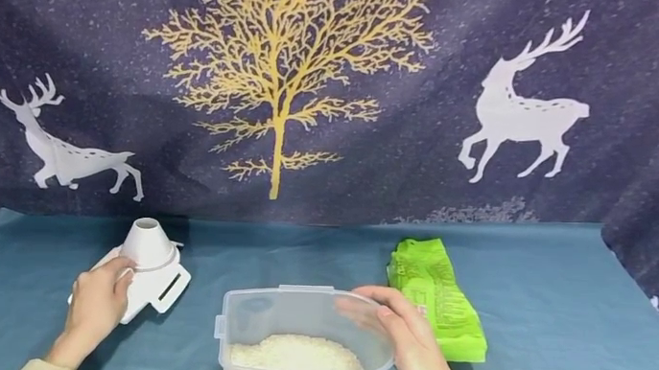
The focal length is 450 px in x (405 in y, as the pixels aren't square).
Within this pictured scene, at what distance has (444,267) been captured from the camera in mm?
663

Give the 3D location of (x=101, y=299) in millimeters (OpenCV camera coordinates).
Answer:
(-255, 143, 463)

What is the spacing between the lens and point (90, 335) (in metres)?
0.43

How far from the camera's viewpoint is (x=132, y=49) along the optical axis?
0.45 metres

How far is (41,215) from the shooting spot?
667 millimetres

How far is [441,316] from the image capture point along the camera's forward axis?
0.58 meters

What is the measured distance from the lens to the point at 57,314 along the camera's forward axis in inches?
20.95

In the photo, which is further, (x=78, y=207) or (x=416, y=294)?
(x=78, y=207)

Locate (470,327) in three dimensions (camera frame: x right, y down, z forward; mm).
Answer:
(167, 191, 566)

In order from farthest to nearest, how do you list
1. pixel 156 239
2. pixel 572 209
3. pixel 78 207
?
pixel 572 209 > pixel 78 207 > pixel 156 239

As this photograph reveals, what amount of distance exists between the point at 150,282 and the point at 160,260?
4.2 cm

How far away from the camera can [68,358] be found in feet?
1.32

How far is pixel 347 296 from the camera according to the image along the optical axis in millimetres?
457

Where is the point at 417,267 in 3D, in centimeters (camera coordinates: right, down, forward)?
(11.8, 12.6, 64.0)

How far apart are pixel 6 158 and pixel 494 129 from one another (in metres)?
0.65

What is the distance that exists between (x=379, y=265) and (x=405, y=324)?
11.00 inches

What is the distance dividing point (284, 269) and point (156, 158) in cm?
25.5

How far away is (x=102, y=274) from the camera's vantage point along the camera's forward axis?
478 mm

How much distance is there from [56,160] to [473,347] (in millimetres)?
575

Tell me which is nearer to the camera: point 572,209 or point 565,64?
point 565,64

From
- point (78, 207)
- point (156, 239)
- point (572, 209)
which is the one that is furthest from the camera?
point (572, 209)

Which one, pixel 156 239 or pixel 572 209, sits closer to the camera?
pixel 156 239

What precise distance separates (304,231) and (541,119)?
35.6 centimetres
